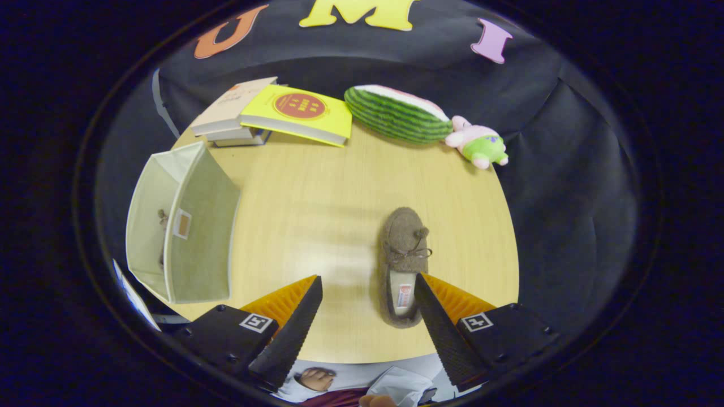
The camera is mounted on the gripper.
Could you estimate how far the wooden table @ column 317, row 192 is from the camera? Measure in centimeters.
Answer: 37.6
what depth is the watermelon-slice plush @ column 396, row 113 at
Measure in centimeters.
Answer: 35.8
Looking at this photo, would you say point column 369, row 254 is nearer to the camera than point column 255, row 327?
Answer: No.
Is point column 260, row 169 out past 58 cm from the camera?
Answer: No.
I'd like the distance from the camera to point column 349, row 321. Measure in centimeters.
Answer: 29.0
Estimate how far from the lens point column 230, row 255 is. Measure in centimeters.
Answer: 29.2
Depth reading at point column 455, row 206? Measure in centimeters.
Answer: 42.2
